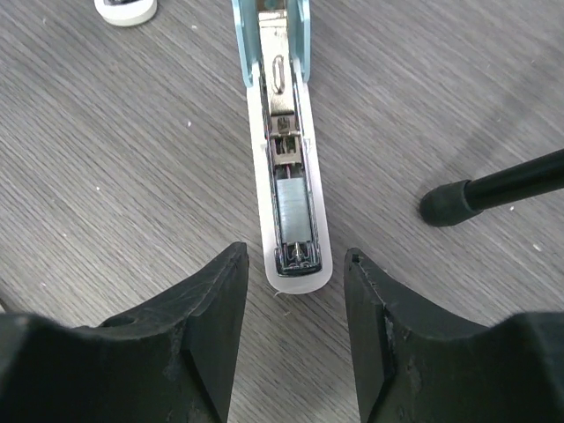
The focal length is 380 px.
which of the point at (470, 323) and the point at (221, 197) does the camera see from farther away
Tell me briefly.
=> Looks like the point at (221, 197).
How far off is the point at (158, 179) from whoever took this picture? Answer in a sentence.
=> I'd estimate 7.3in.
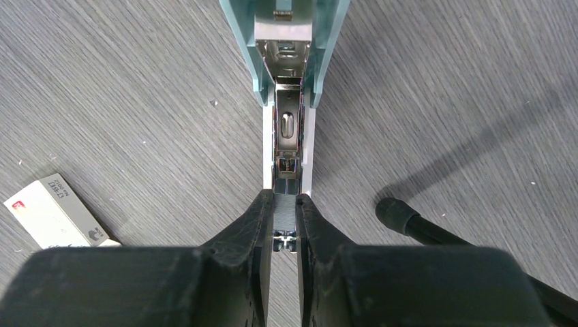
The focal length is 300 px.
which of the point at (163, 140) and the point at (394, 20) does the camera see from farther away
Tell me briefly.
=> Looks like the point at (163, 140).
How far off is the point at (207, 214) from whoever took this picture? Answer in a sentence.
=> I'd estimate 7.8in.
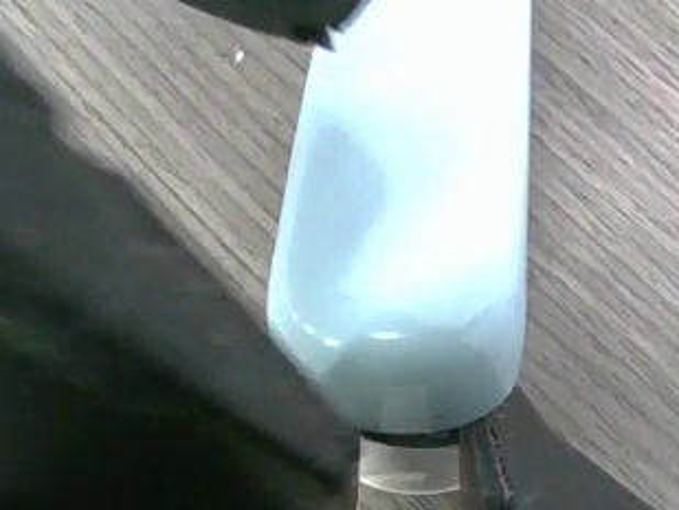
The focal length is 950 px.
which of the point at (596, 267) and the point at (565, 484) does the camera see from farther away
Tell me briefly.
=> Looks like the point at (596, 267).
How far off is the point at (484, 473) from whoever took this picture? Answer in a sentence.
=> I'd estimate 4.0in.
